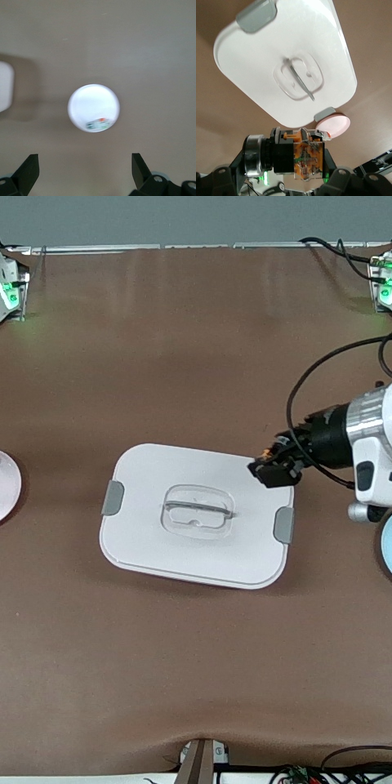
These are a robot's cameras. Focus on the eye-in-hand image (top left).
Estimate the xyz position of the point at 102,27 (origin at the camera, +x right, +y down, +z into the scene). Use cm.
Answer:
(1.5, -25.7, 57.3)

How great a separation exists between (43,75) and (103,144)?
0.365 meters

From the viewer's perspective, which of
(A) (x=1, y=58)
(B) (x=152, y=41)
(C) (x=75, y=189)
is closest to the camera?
(B) (x=152, y=41)

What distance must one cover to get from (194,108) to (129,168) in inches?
13.60

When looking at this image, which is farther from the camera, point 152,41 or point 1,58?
point 1,58

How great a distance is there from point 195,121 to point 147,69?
27.0 centimetres

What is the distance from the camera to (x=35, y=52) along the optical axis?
0.604 m

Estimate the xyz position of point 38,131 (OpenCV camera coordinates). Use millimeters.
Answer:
(-246, 138, 648)

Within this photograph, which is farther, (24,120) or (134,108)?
(24,120)

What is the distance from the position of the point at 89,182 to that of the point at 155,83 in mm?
486

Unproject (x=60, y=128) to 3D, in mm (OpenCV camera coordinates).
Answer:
(-152, 124, 639)

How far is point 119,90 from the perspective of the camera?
23.60 inches

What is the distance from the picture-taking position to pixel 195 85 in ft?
1.888

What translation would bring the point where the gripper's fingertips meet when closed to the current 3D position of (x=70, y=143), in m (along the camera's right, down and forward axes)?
(-0.098, 0.124, 0.481)

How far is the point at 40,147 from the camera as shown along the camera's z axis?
2.160 ft

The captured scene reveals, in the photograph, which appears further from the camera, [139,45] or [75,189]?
[75,189]

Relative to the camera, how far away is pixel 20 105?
639mm

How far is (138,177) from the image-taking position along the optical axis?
0.416 feet

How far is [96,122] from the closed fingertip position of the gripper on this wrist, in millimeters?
440

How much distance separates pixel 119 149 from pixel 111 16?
1.660 ft

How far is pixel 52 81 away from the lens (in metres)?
0.615

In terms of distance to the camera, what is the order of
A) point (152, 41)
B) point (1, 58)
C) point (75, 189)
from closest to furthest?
1. point (152, 41)
2. point (1, 58)
3. point (75, 189)

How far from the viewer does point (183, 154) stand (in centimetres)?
61.4

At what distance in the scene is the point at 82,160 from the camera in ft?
2.135

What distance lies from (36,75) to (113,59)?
302 mm

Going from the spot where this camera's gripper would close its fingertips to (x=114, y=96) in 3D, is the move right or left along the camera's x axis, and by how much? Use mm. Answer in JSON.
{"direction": "right", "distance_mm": 75}

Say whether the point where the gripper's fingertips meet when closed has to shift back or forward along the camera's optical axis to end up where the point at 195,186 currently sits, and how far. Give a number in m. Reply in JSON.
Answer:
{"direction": "back", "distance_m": 0.070}
